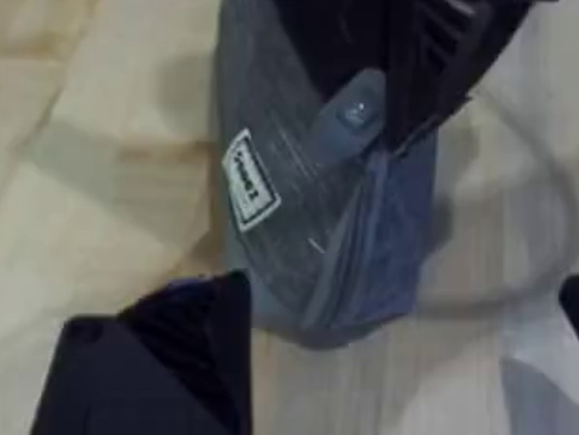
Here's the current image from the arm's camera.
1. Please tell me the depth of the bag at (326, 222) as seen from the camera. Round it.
23 cm.
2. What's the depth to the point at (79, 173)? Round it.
32 cm.
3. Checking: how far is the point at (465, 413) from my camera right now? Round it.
26 cm.
